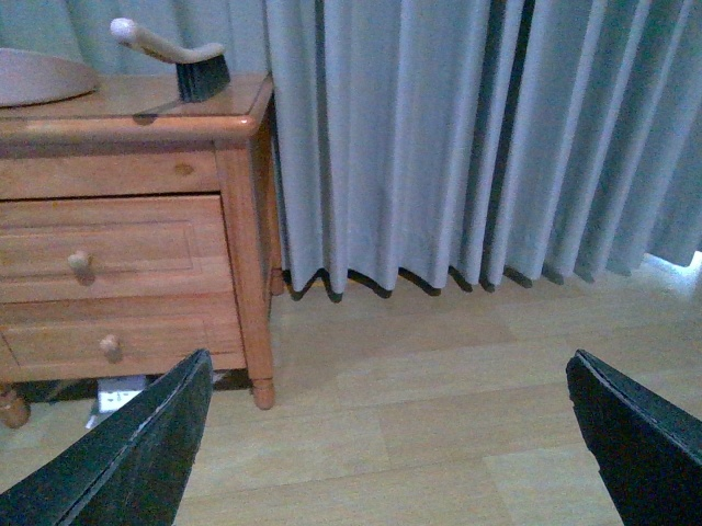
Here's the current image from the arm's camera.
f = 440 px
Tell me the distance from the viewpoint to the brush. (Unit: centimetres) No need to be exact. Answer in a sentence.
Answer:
The depth at the brush is 55 centimeters.
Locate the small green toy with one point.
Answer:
I can't tell, because I don't see any small green toy.
